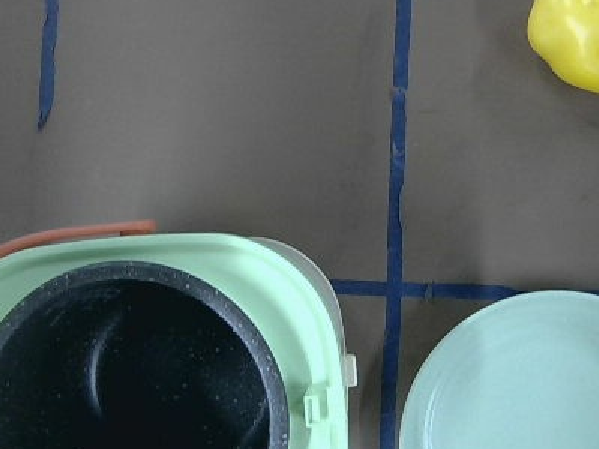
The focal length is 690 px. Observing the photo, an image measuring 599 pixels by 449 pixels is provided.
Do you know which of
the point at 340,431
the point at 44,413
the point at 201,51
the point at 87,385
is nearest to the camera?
the point at 340,431

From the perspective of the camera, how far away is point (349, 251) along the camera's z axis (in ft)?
1.536

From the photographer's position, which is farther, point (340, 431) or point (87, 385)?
point (87, 385)

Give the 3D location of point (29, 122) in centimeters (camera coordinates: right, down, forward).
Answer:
(-18.7, -7.1, 49.4)

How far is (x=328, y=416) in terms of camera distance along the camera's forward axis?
1.008 ft

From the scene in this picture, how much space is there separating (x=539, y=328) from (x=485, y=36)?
196 millimetres

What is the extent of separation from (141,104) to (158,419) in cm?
21.1

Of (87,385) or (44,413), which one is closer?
(44,413)

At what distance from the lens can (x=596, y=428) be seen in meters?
0.442

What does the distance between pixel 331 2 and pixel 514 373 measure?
0.276 meters

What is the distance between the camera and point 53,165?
0.491 m

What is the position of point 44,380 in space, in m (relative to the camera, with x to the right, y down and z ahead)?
(-0.130, 0.080, 0.364)

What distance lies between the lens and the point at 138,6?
19.12 inches

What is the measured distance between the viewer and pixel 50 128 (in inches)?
19.37

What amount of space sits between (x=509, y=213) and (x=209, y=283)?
233 millimetres

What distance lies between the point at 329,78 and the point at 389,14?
59 mm

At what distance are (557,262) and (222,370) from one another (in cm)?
22.9

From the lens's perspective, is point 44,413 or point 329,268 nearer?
point 44,413

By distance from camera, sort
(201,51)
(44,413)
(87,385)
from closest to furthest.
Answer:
(44,413)
(87,385)
(201,51)

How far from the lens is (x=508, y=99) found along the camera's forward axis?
45.7 centimetres

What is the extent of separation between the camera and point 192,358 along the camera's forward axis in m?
0.415

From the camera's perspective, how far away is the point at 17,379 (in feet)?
1.102

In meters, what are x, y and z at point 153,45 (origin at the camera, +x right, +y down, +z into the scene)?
(-0.100, -0.123, 0.484)
